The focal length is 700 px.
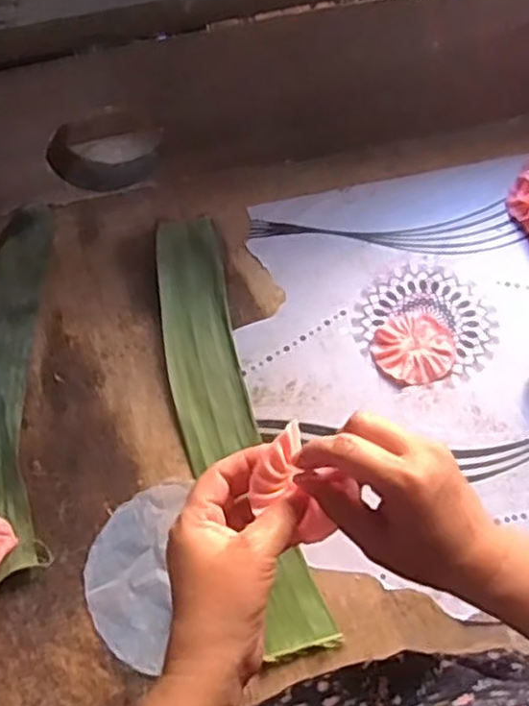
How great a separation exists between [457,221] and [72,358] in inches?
16.32

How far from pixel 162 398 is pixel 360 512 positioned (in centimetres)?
29.9

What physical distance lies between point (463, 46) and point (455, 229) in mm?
186

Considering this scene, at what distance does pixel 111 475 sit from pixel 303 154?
397 mm

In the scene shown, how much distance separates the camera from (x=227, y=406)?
64.7 cm

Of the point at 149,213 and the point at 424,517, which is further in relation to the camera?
the point at 149,213

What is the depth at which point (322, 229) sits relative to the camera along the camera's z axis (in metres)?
0.724

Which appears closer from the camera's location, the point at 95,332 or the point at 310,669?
the point at 310,669

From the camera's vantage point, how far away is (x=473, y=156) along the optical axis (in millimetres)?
755

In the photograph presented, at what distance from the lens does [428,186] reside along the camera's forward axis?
0.744m

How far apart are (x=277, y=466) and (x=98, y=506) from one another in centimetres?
25.5

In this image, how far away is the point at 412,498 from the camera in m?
0.372

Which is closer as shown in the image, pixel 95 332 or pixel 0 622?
pixel 0 622

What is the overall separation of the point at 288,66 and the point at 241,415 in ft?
1.165

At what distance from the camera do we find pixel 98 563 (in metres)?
0.596

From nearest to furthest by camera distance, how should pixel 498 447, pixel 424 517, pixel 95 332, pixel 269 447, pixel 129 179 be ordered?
pixel 424 517
pixel 269 447
pixel 498 447
pixel 95 332
pixel 129 179

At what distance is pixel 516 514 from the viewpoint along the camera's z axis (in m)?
0.585

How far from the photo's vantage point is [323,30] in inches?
26.46

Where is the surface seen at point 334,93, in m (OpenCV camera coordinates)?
(0.075, -0.276, 0.721)

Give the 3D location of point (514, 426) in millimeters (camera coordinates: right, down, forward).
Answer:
(219, 63, 615)

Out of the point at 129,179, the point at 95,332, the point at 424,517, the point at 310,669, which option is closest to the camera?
the point at 424,517

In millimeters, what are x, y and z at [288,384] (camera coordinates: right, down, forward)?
(23, 28, 652)

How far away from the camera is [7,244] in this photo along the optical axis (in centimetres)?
74.2
